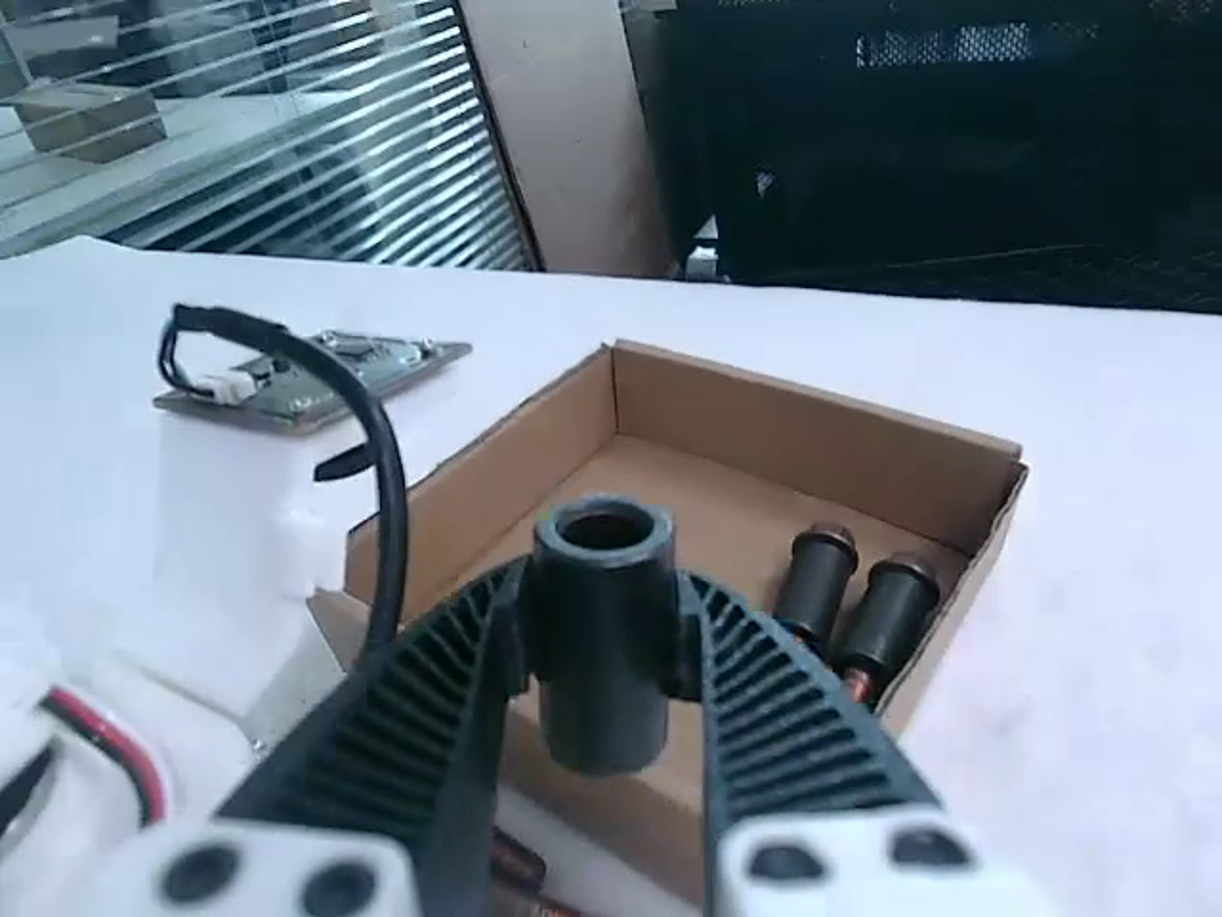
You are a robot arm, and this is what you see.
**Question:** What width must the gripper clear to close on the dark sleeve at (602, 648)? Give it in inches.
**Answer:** 0.9 inches.

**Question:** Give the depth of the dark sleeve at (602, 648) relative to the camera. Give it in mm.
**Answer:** 117 millimetres.

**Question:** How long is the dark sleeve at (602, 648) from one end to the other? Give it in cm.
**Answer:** 4.1 centimetres.

